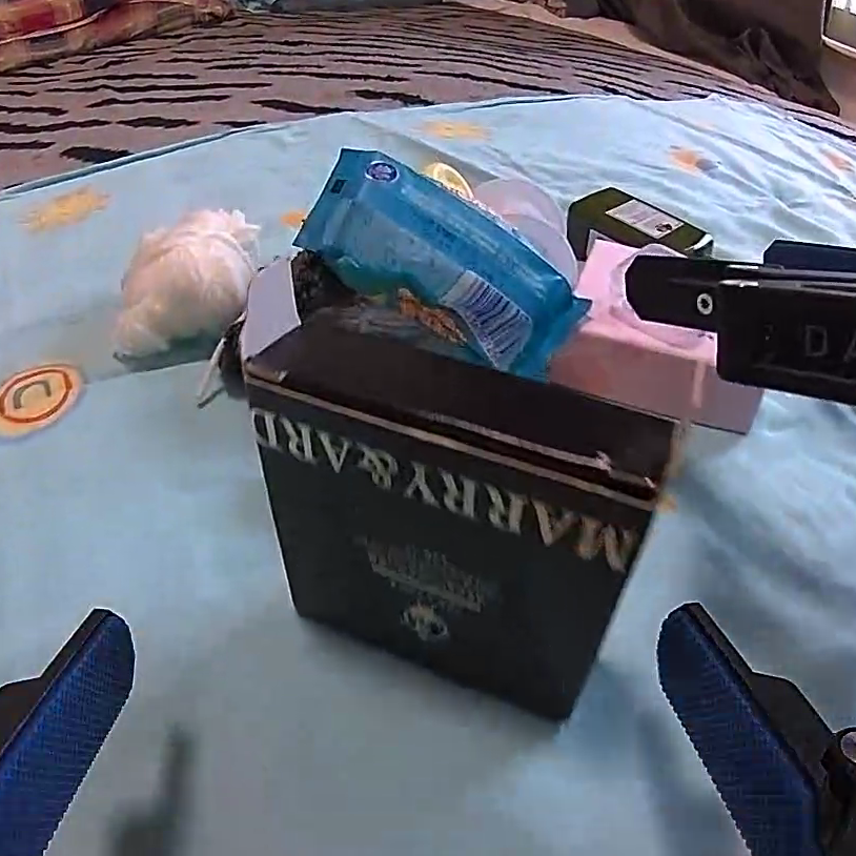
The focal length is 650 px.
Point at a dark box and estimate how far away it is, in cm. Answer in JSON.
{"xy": [460, 510], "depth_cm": 10.2}
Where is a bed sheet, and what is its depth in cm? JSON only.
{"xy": [249, 786], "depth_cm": 11.7}
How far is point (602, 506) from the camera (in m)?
0.088
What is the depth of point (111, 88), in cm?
71.2
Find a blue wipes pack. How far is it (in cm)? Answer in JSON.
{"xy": [389, 230], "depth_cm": 19.4}
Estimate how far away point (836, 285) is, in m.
0.095
